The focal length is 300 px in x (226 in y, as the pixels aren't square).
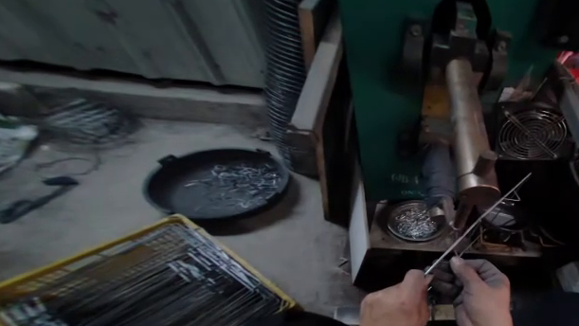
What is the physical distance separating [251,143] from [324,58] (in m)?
0.91

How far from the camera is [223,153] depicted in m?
1.50

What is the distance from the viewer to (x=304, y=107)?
0.44 meters

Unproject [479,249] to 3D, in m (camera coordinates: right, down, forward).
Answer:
(0.493, 0.327, 0.750)

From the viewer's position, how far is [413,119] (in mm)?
619

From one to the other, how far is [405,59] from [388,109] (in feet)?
0.55

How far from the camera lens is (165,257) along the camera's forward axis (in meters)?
0.97

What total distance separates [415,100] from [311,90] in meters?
0.23

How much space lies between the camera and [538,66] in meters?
0.43

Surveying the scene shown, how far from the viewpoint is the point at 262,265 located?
1.17 meters

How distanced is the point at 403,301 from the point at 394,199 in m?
0.70

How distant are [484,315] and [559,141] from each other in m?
0.48

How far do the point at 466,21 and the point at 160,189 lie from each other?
126.2cm

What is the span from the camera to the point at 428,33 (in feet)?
1.45

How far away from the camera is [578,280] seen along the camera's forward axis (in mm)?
511

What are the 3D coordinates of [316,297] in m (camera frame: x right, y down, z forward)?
(0.047, 0.537, 0.968)

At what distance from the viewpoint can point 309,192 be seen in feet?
4.21

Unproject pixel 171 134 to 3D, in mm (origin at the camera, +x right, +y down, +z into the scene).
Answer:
(-381, -126, 1607)
